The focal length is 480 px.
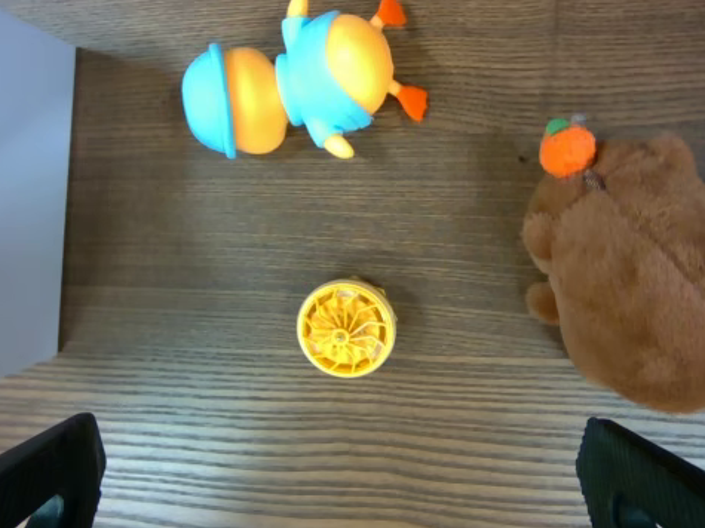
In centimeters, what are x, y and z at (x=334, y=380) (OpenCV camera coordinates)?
(-1.0, 6.7, 27.8)

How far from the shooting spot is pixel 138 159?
28.0 cm

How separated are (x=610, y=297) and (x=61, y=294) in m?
0.30

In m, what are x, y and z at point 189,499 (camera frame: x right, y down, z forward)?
(-0.103, 0.148, 0.300)

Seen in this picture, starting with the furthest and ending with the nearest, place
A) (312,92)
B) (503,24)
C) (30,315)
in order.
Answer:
(30,315) → (503,24) → (312,92)

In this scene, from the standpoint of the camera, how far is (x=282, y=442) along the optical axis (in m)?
0.29

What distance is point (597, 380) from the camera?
20.9cm

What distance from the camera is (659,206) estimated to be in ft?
0.58

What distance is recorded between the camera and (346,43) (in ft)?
0.69

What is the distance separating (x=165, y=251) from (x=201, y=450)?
124 millimetres

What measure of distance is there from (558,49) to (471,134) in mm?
58

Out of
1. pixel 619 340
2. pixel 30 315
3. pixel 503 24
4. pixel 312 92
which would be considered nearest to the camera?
pixel 619 340

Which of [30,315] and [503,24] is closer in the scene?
[503,24]

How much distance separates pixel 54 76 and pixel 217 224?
12.4 cm

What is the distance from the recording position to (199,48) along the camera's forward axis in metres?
0.27

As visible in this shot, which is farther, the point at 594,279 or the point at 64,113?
the point at 64,113

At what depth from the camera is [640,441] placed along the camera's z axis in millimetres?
81

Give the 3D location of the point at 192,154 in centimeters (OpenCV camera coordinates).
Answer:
(-9.2, -6.3, 27.5)

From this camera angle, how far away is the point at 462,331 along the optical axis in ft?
0.86

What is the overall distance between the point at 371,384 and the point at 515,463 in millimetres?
90

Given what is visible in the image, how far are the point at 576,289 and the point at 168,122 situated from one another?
0.23 m

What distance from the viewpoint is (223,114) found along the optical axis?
222 mm

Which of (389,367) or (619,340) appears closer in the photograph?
(619,340)
